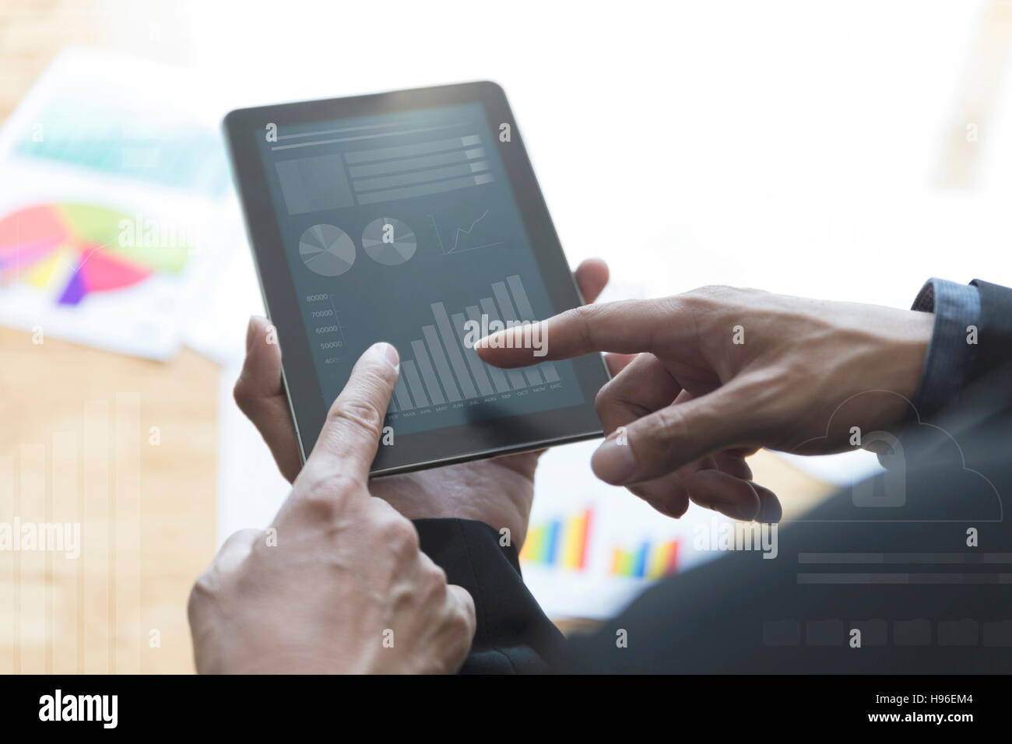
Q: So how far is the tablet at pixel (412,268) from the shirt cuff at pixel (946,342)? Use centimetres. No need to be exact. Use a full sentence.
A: Going straight from the tablet at pixel (412,268) to the shirt cuff at pixel (946,342) covers 24 cm.
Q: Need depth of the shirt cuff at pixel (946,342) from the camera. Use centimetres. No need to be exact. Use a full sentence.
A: The distance from the camera to the shirt cuff at pixel (946,342) is 52 cm.
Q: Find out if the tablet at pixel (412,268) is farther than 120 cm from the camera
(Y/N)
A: N
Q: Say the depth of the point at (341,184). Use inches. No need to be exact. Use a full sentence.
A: Seen from the camera, the point at (341,184) lies at a depth of 24 in.
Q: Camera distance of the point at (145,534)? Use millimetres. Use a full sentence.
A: The estimated depth of the point at (145,534) from the camera is 726 mm.
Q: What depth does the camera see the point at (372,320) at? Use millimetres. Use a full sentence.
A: The range from the camera to the point at (372,320) is 579 mm.
